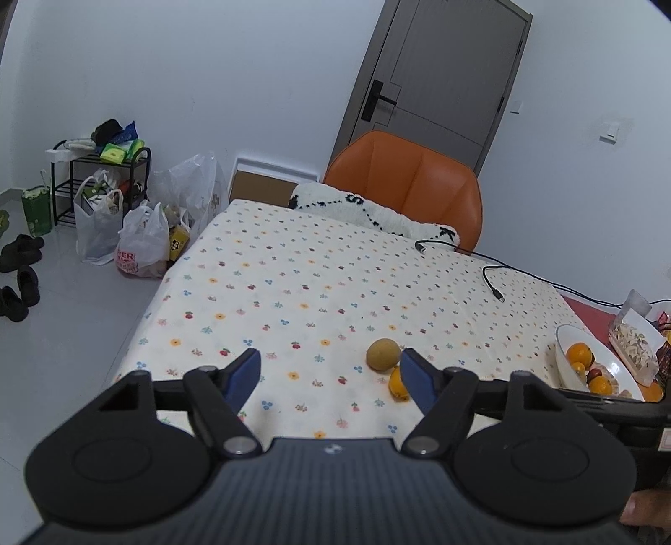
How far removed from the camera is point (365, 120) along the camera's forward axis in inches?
59.43

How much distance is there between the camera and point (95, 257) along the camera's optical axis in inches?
49.48

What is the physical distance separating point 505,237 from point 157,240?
1.664 metres

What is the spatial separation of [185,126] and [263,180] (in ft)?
1.830

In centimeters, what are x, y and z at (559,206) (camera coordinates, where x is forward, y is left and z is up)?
(108.9, -99.9, 32.9)

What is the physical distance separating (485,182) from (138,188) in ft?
6.462

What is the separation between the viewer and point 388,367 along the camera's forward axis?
0.804 feet

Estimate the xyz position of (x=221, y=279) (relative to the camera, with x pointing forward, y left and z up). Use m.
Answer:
(0.287, 0.107, 0.001)

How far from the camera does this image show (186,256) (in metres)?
0.300

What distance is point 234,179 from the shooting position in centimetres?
151.8

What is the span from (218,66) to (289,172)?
2.403 feet

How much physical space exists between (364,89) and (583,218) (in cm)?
122.7

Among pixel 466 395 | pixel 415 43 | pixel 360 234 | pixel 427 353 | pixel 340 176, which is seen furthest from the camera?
pixel 415 43

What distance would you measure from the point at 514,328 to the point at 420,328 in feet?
0.590

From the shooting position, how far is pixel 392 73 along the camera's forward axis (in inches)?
53.94

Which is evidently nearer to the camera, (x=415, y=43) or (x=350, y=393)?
(x=350, y=393)

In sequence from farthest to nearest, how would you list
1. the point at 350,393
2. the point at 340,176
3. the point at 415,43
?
the point at 415,43
the point at 340,176
the point at 350,393

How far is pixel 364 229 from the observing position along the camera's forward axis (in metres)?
0.518

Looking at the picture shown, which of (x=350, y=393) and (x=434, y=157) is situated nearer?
(x=350, y=393)

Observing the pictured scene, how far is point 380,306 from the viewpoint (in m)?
0.334

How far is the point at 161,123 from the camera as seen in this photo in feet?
4.506

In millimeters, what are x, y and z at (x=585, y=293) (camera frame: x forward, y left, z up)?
(905, -961, -50)

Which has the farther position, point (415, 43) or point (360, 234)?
point (415, 43)
